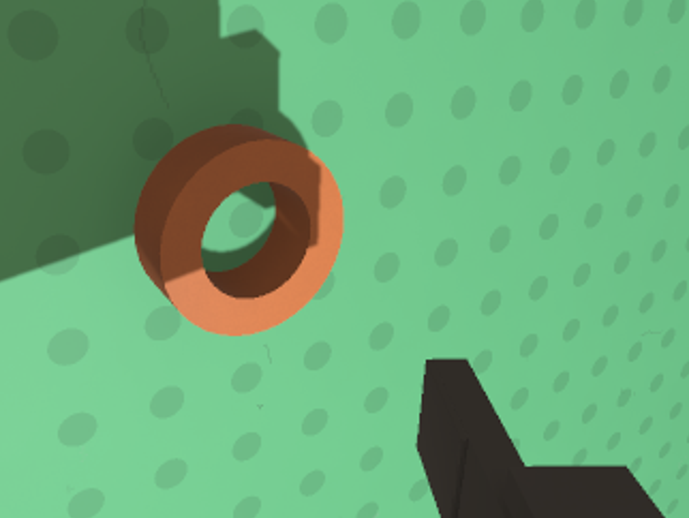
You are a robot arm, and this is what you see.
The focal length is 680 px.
remaining gripper advance to the roll of tape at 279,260 (centimetres) ... 6.2
lateral correction for the spot at 39,26 (centimetres) ... left by 3.5
horizontal and vertical gripper correction for the roll of tape (centimetres) ... right by 1.9, up by 0.3
closer to gripper tips (the spot at 7,399, the spot at 307,43) ... spot at 7,399
